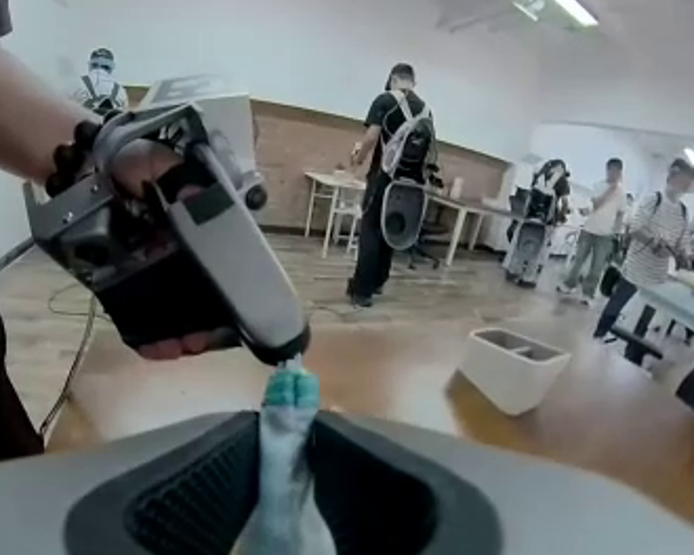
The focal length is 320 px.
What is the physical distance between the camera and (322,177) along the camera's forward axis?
10.233 feet

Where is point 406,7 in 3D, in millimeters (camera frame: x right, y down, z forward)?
(772, -2878, 2782)

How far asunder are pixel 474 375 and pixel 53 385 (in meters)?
1.505

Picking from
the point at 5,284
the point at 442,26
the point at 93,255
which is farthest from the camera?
the point at 442,26

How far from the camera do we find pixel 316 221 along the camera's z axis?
3.596m

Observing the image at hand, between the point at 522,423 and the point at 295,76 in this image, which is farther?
the point at 295,76

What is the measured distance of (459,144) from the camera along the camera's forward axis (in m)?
3.691

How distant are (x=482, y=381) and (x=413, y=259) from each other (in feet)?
10.513

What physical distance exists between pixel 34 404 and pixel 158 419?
122.6 centimetres

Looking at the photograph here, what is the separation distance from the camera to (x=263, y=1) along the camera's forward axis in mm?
2308

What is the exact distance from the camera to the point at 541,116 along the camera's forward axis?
3.831 m

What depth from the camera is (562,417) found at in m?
0.409

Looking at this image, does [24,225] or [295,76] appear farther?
[295,76]

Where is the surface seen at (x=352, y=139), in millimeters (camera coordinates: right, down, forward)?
(90, -1506, 3307)

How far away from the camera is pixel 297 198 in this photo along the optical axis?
3394mm

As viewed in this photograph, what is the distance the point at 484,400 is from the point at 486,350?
0.224 feet

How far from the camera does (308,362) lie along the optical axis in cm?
40.9

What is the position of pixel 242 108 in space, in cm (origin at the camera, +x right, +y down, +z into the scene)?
(-5.4, -9.3, 15.1)

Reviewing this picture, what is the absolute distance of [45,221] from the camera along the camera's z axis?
11.2 centimetres

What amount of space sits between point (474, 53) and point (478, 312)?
3022 mm

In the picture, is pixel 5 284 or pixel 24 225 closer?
pixel 5 284

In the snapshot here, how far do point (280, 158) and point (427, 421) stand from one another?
321.2 centimetres

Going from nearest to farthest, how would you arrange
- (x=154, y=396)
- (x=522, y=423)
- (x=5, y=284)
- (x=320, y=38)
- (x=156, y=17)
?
(x=154, y=396) → (x=522, y=423) → (x=5, y=284) → (x=156, y=17) → (x=320, y=38)
